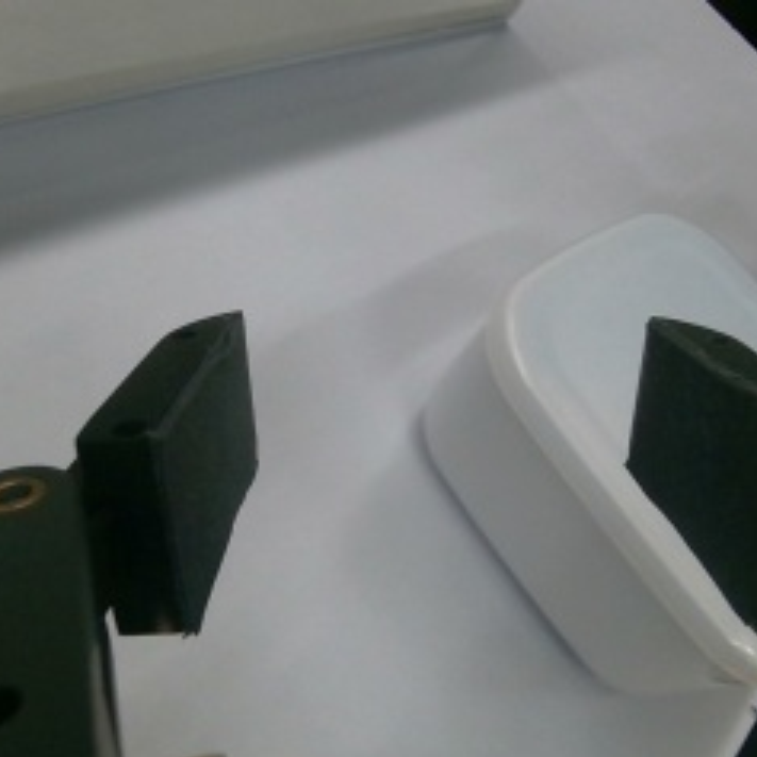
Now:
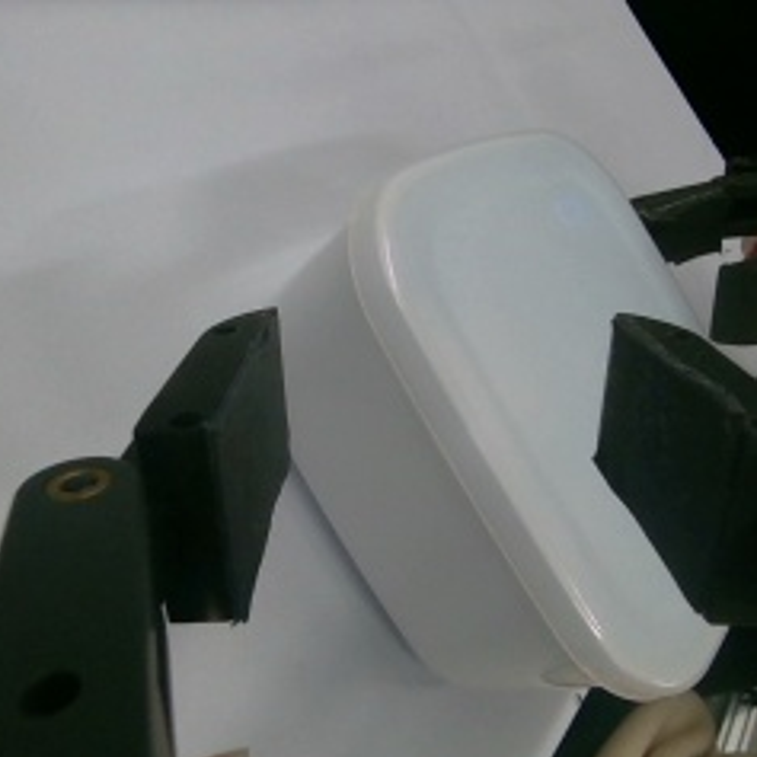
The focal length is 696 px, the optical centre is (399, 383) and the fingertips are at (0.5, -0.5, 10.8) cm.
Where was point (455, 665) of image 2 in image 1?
[619, 671]
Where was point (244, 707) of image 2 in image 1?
[403, 720]
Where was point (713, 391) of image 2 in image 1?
out of view
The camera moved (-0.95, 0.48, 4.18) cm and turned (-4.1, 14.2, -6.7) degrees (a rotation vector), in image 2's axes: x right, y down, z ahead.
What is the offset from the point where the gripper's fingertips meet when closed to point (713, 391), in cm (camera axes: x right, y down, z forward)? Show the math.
Match in image 1: out of view, so can't triangulate
Estimated depth: about 8.3 cm
Right of the camera = (x - centre x) * depth / focal length = (713 - 399) * 8.3 / 696 = 3.7 cm
Down from the camera = (y - centre y) * depth / focal length = (391 - 383) * 8.3 / 696 = 0.1 cm
From the fingertips = (right, down, depth) - fingertips = (3.7, 0.1, 8.3) - (0.5, -0.5, 10.8) = (3.2, 0.6, -2.5) cm
If I closed now, would that point be between the fingertips? maybe
